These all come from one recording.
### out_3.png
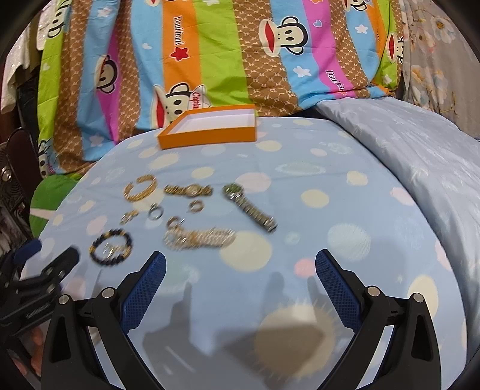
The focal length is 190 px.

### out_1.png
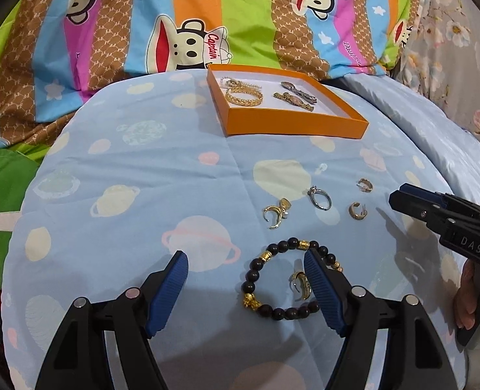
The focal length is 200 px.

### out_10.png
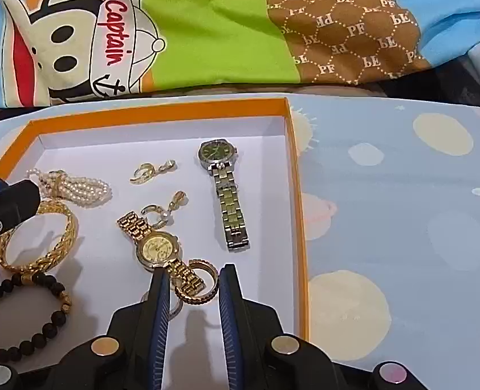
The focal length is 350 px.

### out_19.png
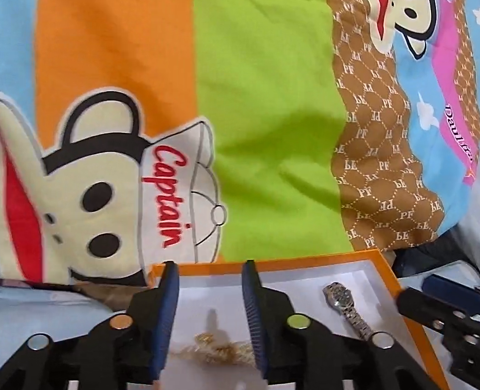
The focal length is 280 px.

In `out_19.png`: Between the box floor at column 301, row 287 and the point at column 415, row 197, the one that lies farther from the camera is the point at column 415, row 197.
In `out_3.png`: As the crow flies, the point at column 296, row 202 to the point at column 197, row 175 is 15 centimeters.
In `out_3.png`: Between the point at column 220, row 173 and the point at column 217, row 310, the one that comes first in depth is the point at column 217, row 310.
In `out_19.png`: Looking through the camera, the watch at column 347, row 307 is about 21 centimeters away.
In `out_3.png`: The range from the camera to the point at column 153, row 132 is 49 centimeters.
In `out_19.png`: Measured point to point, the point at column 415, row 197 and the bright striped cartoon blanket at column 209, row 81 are 26 centimeters apart.
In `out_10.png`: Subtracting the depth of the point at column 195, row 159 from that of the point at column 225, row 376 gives -10 centimeters.
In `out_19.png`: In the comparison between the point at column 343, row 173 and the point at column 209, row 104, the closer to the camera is the point at column 209, row 104.
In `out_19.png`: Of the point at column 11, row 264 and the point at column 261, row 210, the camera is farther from the point at column 261, row 210.
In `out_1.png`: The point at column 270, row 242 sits 14 centimeters from the camera.
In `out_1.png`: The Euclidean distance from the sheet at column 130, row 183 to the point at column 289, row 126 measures 18 centimeters.
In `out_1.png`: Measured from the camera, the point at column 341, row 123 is 23 centimeters away.
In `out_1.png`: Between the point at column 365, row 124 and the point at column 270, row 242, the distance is 23 centimeters.
